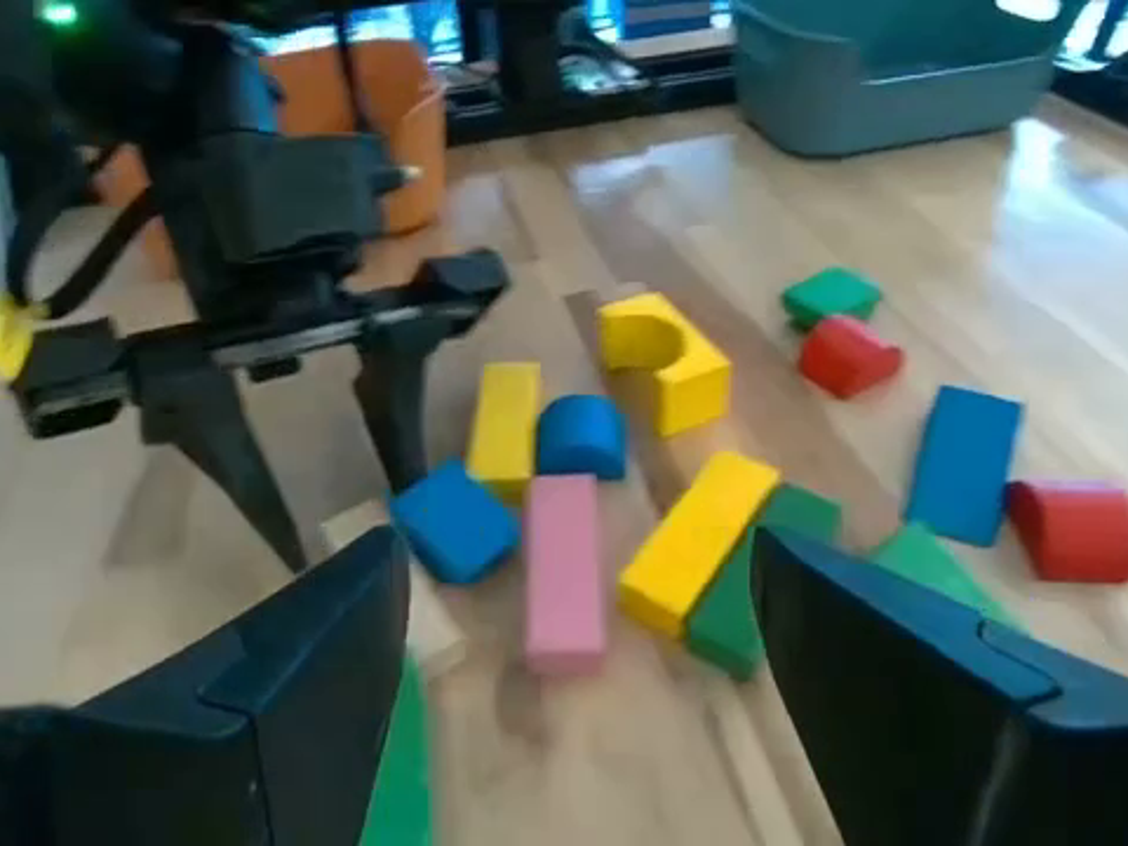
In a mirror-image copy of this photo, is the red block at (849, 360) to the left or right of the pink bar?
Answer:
left
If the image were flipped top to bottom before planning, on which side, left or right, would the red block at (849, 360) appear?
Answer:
right
